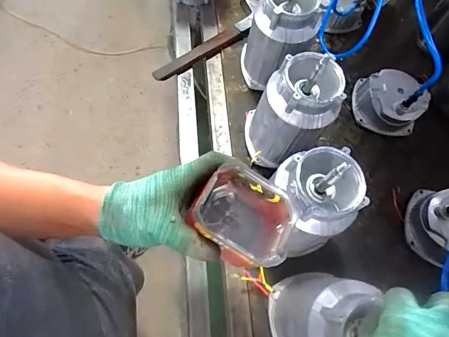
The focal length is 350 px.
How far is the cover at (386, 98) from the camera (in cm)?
71.7
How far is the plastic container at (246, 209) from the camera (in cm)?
36.2
